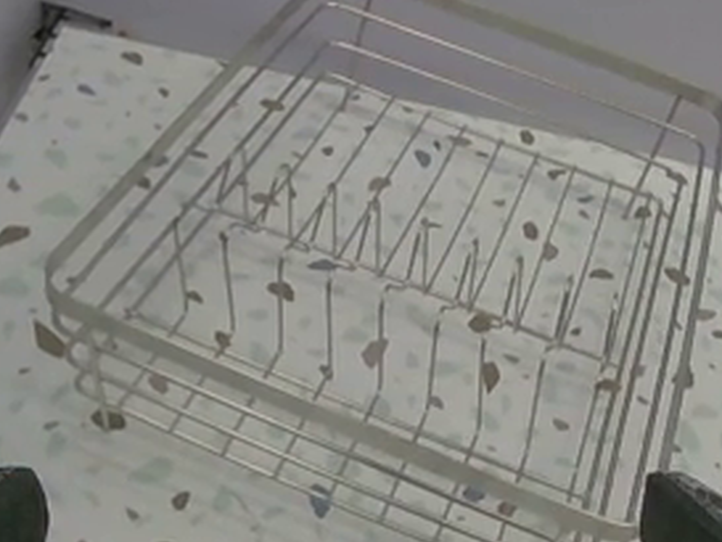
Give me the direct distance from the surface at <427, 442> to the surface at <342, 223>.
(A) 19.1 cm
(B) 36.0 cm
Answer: A
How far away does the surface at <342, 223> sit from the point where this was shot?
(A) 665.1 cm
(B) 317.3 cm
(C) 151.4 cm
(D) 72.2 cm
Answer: D
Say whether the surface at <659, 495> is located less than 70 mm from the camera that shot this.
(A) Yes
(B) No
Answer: B
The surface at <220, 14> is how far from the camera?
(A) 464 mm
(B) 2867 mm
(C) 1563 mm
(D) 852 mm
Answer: D
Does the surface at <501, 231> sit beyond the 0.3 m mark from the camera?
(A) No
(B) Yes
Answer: B
